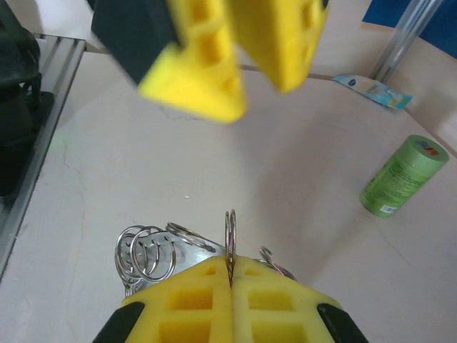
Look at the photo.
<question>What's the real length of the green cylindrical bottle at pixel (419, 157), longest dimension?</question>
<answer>About 114 mm.</answer>
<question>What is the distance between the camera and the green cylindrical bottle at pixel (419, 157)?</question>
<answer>About 313 mm.</answer>
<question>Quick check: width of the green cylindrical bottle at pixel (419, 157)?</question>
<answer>About 47 mm.</answer>
